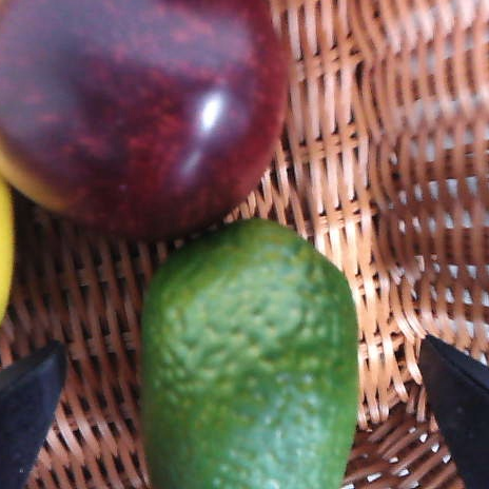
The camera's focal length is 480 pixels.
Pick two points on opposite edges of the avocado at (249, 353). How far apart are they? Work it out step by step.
True span ≈ 4.9 cm
Edge pixels: (141, 353), (357, 353)
Span in pixels = 357 - 141 = 216 px
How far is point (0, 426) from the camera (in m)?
0.094
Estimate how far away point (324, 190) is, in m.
0.153
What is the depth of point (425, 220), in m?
0.136
